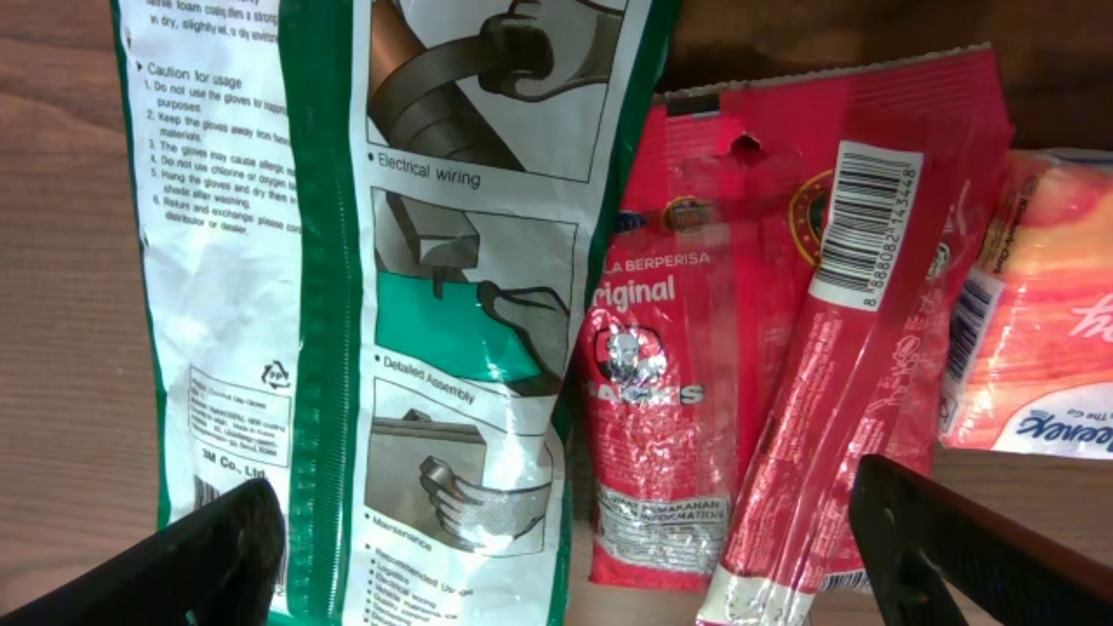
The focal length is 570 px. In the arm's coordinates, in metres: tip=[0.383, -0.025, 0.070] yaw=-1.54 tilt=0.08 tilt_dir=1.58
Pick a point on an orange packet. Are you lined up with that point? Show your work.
Orange packet: at (1044, 305)
Going straight down, the gripper lands at: (565, 394)
Offset right in the picture: about 0.108 m
Offset up in the picture: about 0.021 m
Picture right, in the arm's axes = (cos(yaw), sin(yaw)) = (cos(-1.54), sin(-1.54)) = (0.031, -1.000)
Picture up, in the arm's axes = (-sin(yaw), cos(yaw)) = (1.000, 0.031)
Move = offset right * picture right + offset up * picture up = 0.108 * (0.031, -1.000) + 0.021 * (1.000, 0.031) = (0.024, -0.107) m
Goal = tip + move = (0.383, -0.025) + (0.024, -0.107) = (0.407, -0.132) m
Distance to move = sqrt(0.024^2 + (-0.107)^2) = 0.110 m
Lined up (within 0.02 m)? 0.110 >= 0.02, so no
